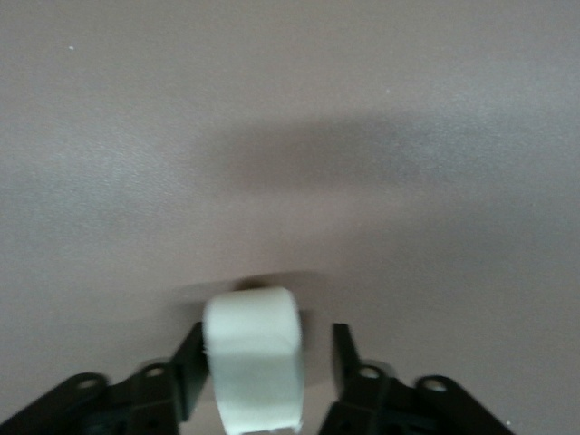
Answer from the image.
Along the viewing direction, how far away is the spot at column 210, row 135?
15.3 cm

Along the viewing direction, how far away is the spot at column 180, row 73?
14.9 cm

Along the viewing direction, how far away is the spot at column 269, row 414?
13.4 cm

